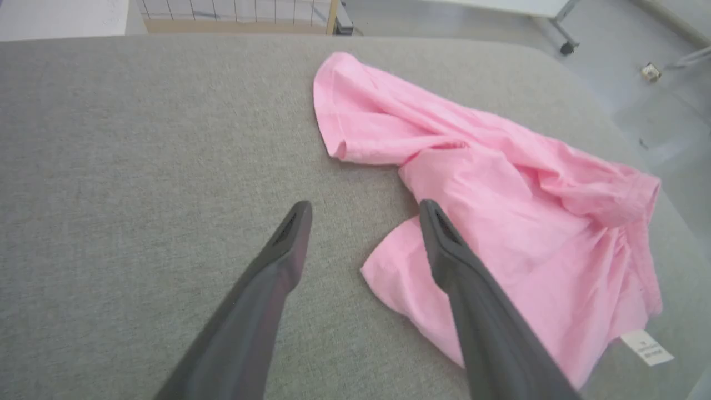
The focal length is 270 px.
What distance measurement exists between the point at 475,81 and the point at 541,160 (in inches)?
5.99

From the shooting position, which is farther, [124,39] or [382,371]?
[124,39]

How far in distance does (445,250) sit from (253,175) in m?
0.15

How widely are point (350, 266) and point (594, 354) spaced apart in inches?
7.22

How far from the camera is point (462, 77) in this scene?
1.086 feet

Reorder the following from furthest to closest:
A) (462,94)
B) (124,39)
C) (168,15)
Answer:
(168,15)
(462,94)
(124,39)

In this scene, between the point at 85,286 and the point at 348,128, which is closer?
the point at 85,286

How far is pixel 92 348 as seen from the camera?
12.7cm

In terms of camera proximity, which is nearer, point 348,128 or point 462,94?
point 348,128

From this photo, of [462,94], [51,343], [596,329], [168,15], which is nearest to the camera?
[51,343]

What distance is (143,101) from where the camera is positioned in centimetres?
19.9

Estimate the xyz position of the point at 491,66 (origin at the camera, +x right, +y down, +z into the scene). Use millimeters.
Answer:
(185, -166, 363)

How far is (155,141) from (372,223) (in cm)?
16.1

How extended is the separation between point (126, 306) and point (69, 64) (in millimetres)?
195

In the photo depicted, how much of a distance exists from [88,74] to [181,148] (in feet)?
0.33

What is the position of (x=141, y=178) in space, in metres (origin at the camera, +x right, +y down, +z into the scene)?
(-0.134, -0.008, 0.171)

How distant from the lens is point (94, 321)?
0.433ft

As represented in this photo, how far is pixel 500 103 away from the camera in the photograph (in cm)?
32.2

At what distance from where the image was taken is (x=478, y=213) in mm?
177

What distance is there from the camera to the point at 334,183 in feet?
0.68

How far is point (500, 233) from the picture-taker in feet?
0.59

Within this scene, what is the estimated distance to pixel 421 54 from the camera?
336 mm

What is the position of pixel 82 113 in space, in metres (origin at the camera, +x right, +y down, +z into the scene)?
(-0.186, -0.053, 0.182)
